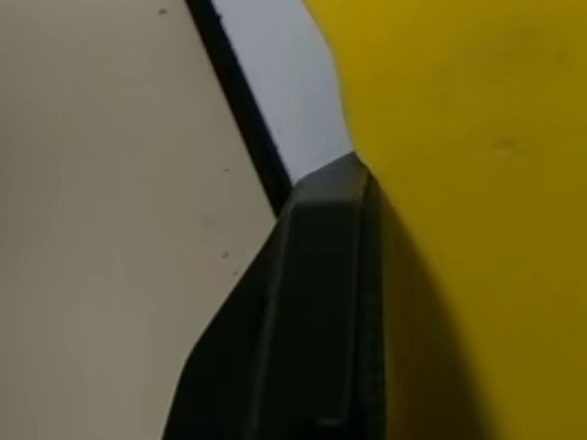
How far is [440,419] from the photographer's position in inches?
3.56

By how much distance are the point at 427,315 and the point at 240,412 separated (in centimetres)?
2.9

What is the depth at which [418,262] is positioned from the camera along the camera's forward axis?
0.089 m

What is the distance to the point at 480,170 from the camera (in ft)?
0.284

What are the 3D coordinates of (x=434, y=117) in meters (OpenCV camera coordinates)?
(0.015, -0.011, 0.089)

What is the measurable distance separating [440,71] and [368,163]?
0.49 inches

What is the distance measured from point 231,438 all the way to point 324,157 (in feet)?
0.179

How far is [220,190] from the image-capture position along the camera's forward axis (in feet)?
0.401

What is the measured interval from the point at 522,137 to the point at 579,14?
14 mm

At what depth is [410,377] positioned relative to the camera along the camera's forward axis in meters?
0.092

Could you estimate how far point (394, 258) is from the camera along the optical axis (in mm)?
90

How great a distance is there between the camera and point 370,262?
3.15 inches

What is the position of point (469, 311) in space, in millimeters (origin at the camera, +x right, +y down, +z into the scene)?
(18, 9, 87)

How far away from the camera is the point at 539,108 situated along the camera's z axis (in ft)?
0.279

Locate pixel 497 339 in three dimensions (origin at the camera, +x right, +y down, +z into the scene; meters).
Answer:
(0.020, 0.012, 0.086)

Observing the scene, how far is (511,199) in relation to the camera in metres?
0.085

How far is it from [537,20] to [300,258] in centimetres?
3.5
